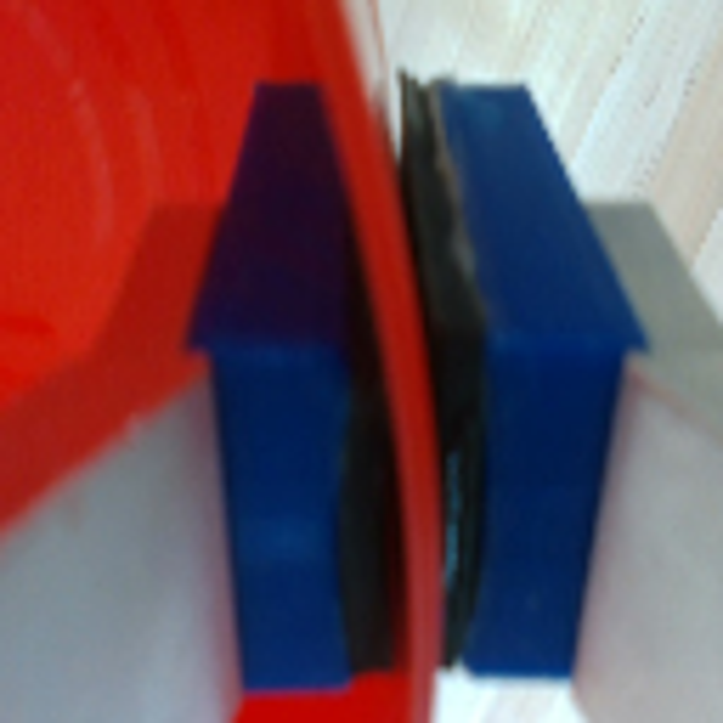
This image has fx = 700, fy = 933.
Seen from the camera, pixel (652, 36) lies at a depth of 26.2 centimeters.
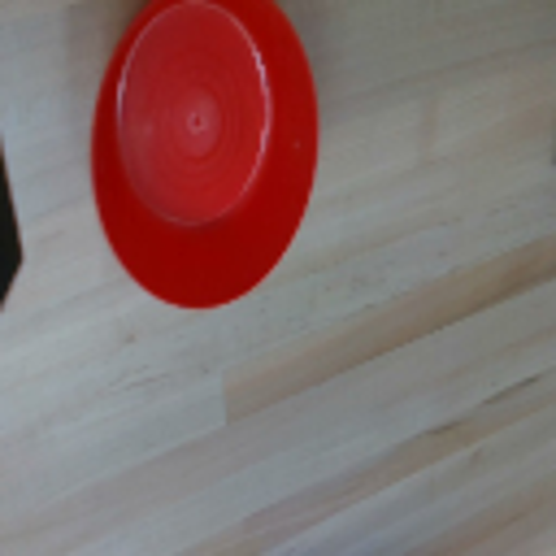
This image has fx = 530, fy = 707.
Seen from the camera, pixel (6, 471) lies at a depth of 33.8 centimeters.
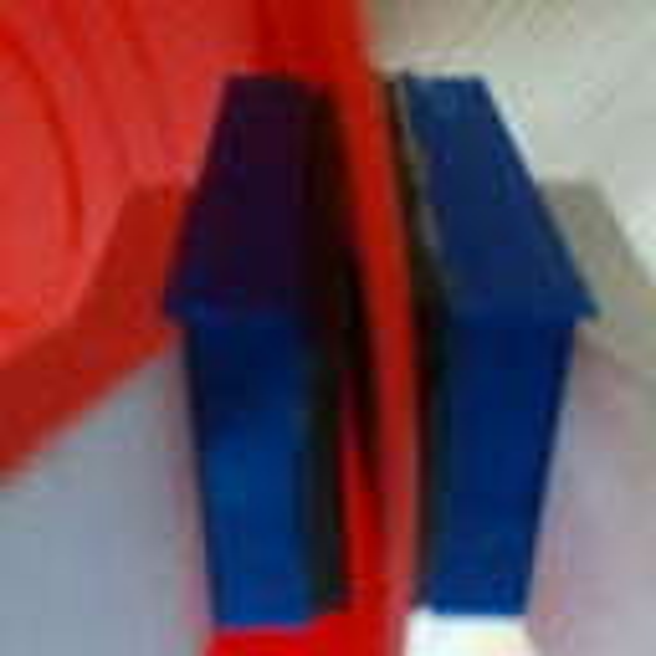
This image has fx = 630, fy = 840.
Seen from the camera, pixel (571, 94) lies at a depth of 12.1 centimeters.
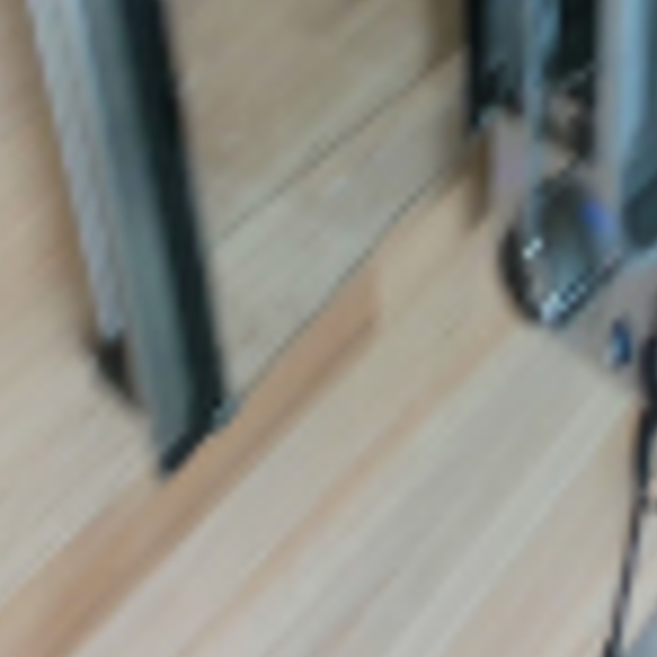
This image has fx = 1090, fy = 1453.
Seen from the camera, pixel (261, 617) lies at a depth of 46.1 centimeters.
